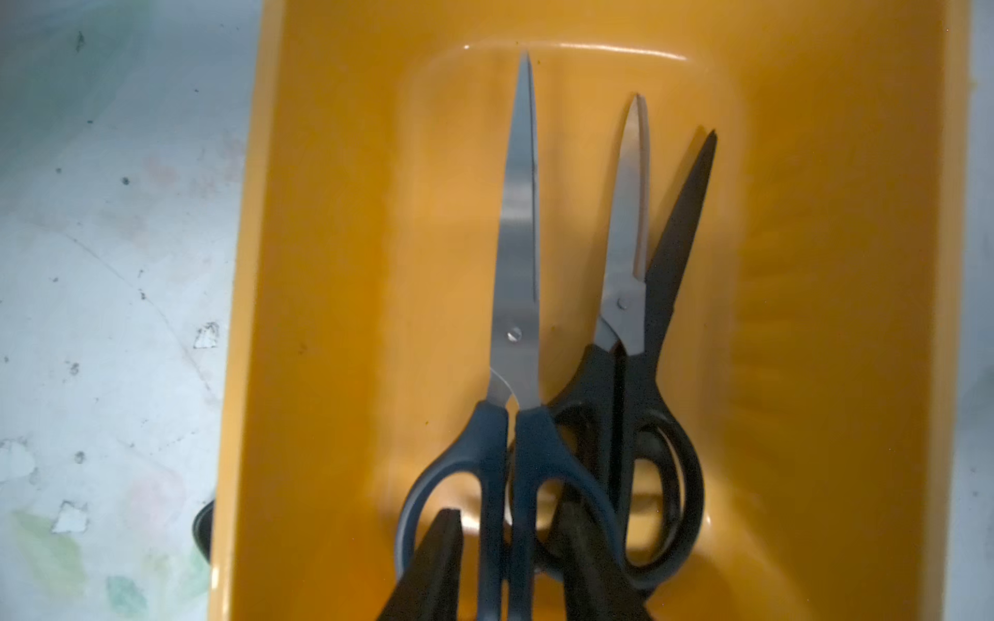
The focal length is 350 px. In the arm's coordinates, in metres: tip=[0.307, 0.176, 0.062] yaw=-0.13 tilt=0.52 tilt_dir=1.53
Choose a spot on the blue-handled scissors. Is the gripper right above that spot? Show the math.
Blue-handled scissors: at (543, 458)
Going straight down, the gripper lands at: (502, 519)
Gap right in the image ≈ 0.011 m
Gap up in the image ≈ 0.020 m
Image right, in the arm's axes = (cos(yaw), sin(yaw)) = (cos(-0.13), sin(-0.13)) = (0.992, -0.130)
Image up, in the arm's axes = (-sin(yaw), cos(yaw)) = (0.130, 0.992)
Move = gap right × image right + gap up × image up = 0.011 × (0.992, -0.130) + 0.020 × (0.130, 0.992) = (0.014, 0.018) m
New position = tip + move = (0.307, 0.176) + (0.014, 0.018) = (0.321, 0.194) m
Distance to move = √(0.014² + 0.018²) = 0.023 m
Lined up (within 0.02 m)? 0.023 ≥ 0.02, so no
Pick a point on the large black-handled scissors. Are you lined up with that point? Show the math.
Large black-handled scissors: at (609, 404)
Going straight down, the gripper lands at: (502, 519)
Gap right in the image ≈ 0.036 m
Gap up in the image ≈ 0.024 m
Image right, in the arm's axes = (cos(yaw), sin(yaw)) = (cos(-0.13), sin(-0.13)) = (0.992, -0.130)
Image up, in the arm's axes = (-sin(yaw), cos(yaw)) = (0.130, 0.992)
Move = gap right × image right + gap up × image up = 0.036 × (0.992, -0.130) + 0.024 × (0.130, 0.992) = (0.039, 0.019) m
New position = tip + move = (0.307, 0.176) + (0.039, 0.019) = (0.346, 0.195) m
Distance to move = √(0.039² + 0.019²) = 0.043 m
Lined up (within 0.02 m)? 0.043 ≥ 0.02, so no
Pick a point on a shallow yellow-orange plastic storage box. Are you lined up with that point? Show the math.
Shallow yellow-orange plastic storage box: at (809, 369)
Going straight down, the gripper lands at: (502, 519)
Gap right in the image ≈ 0.098 m
Gap up in the image ≈ 0.037 m
Image right, in the arm's axes = (cos(yaw), sin(yaw)) = (cos(-0.13), sin(-0.13)) = (0.992, -0.130)
Image up, in the arm's axes = (-sin(yaw), cos(yaw)) = (0.130, 0.992)
Move = gap right × image right + gap up × image up = 0.098 × (0.992, -0.130) + 0.037 × (0.130, 0.992) = (0.102, 0.024) m
New position = tip + move = (0.307, 0.176) + (0.102, 0.024) = (0.409, 0.200) m
Distance to move = √(0.102² + 0.024²) = 0.105 m
Lined up (within 0.02 m)? 0.105 ≥ 0.02, so no
